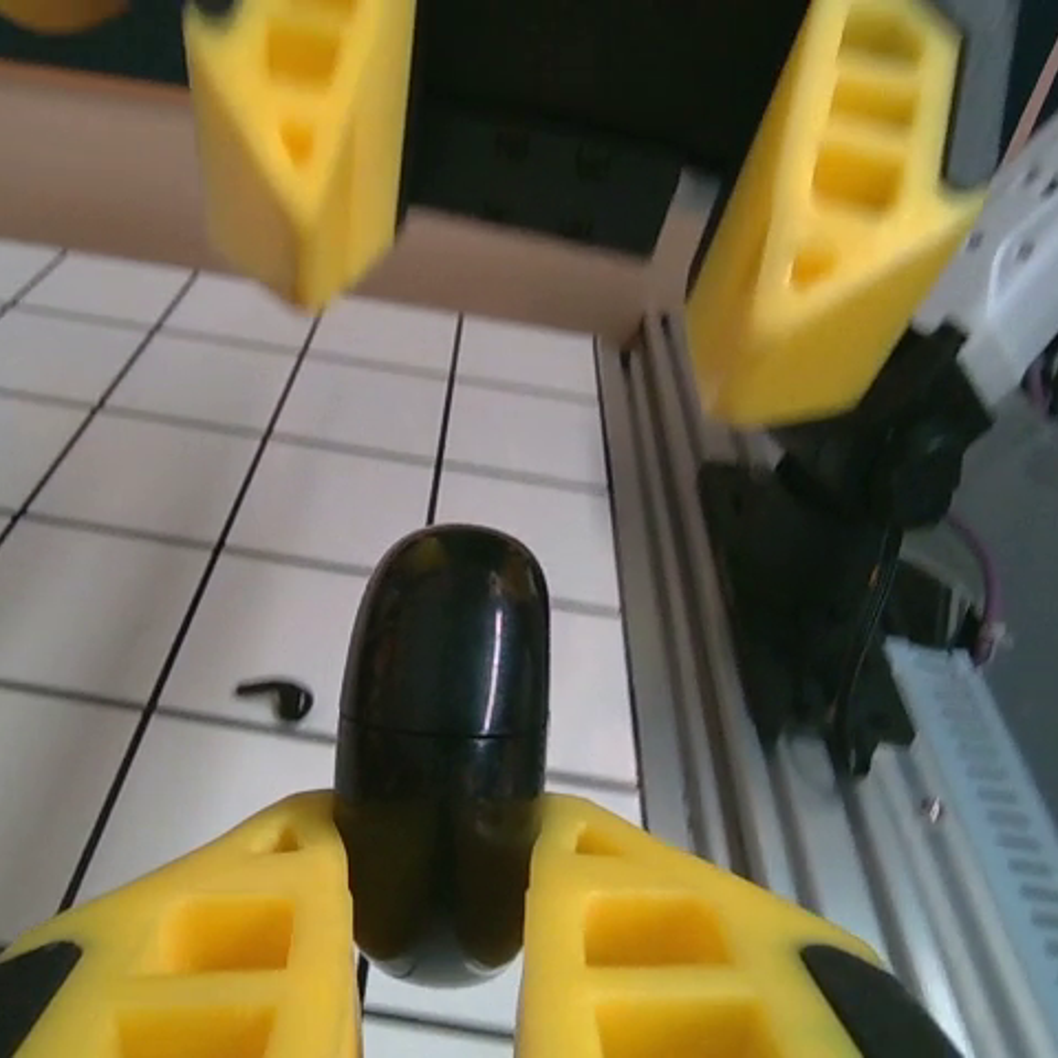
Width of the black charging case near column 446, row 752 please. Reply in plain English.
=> Edge to edge, the black charging case near column 446, row 752 spans 0.8in.
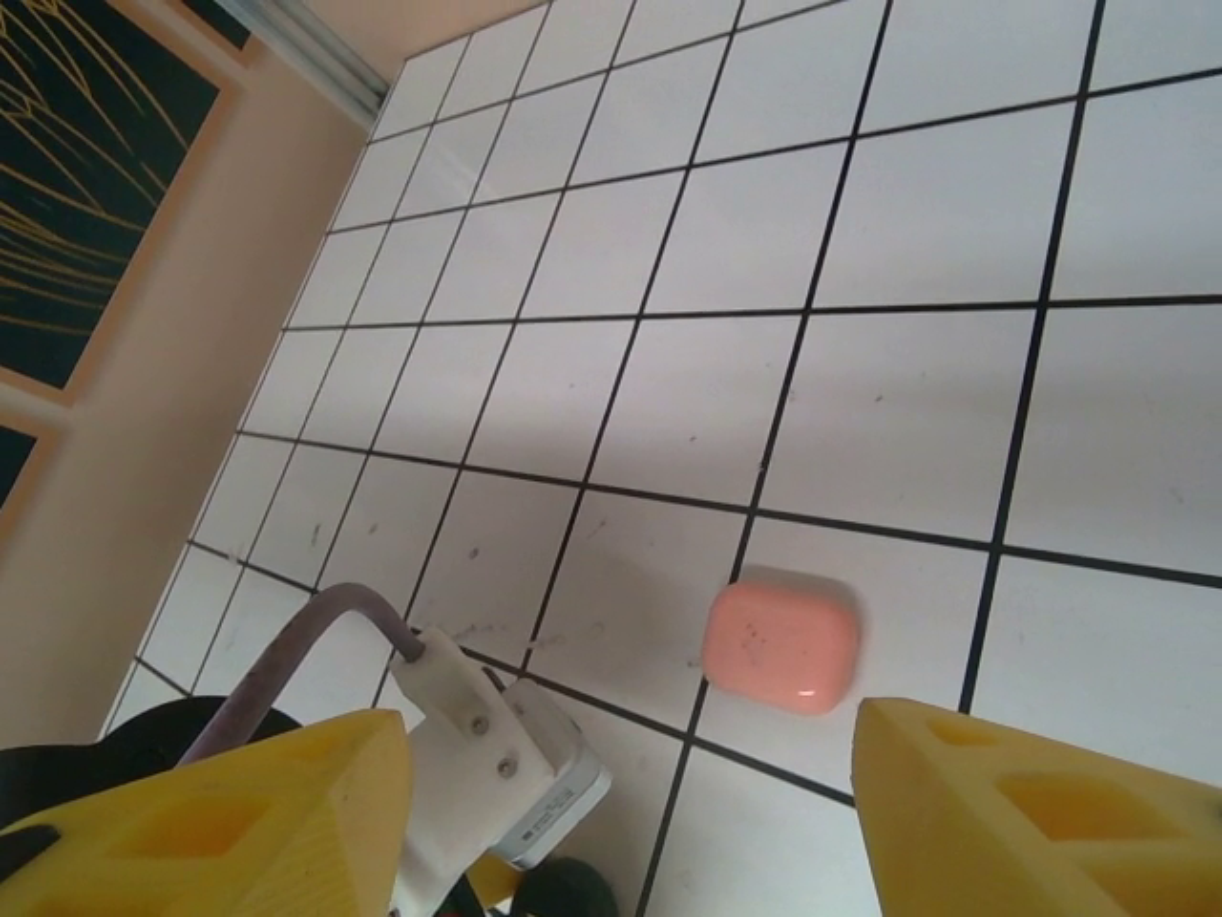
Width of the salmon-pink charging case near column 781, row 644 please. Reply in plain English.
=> Edge to edge, the salmon-pink charging case near column 781, row 644 spans 2.3in.
